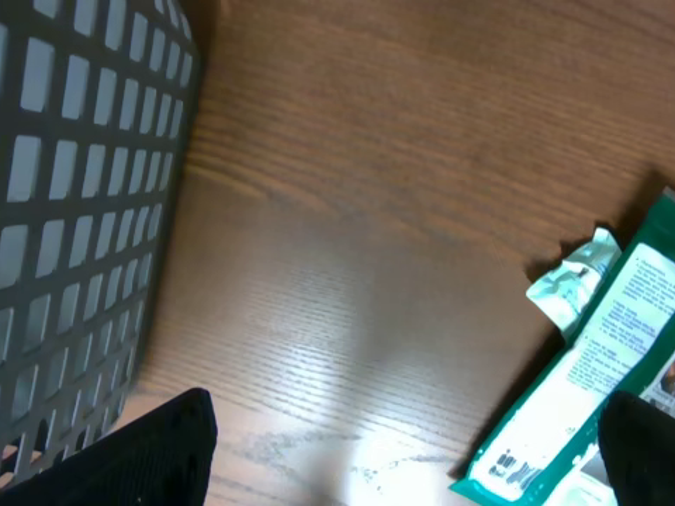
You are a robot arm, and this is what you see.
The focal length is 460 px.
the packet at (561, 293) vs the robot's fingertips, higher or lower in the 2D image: higher
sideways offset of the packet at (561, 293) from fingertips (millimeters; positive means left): -125
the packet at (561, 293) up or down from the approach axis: down
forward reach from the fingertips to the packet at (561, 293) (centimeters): 23.9
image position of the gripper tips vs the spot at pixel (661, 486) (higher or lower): higher
